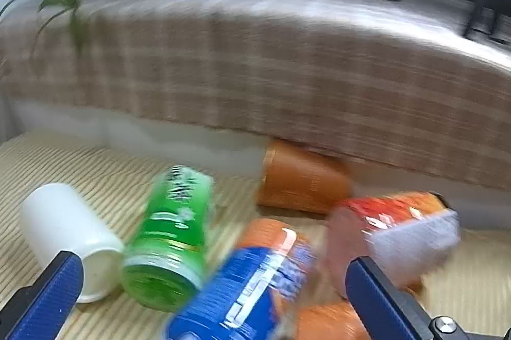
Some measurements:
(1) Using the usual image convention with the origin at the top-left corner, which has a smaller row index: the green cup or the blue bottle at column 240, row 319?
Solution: the green cup
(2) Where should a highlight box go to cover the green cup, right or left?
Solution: left
